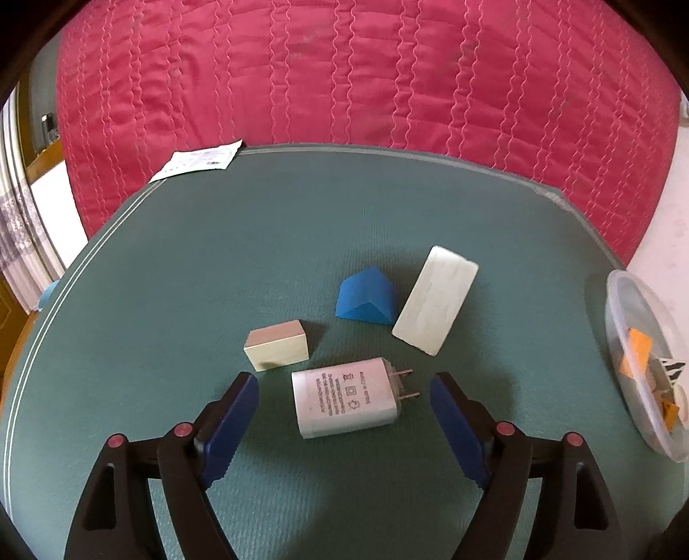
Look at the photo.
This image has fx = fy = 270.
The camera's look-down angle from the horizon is 45°.
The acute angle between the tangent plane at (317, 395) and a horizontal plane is 1°.
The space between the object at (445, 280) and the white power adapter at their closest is 3.2 cm.
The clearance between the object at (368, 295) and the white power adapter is 3.6 cm.
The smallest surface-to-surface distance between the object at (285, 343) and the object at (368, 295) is 2.7 cm.
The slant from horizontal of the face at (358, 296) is 43°.
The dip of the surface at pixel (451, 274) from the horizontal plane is 44°.
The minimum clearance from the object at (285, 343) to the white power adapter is 1.7 cm.
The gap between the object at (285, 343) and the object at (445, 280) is 5.0 cm.
